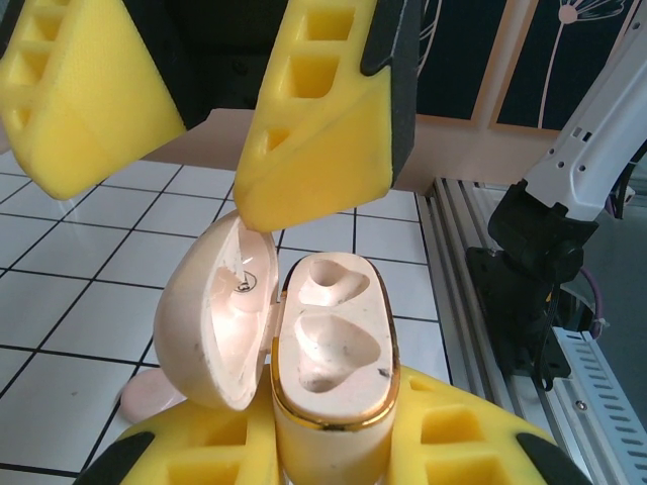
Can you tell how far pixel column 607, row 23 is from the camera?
approximately 56.7 cm

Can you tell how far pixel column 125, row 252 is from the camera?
approximately 49.9 cm

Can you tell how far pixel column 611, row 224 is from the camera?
approximately 65.8 cm

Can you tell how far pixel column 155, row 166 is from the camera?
approximately 67.8 cm

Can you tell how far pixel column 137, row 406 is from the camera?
approximately 32.5 cm

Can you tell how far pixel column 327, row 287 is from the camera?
approximately 8.7 cm

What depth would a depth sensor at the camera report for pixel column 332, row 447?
approximately 6.0 cm

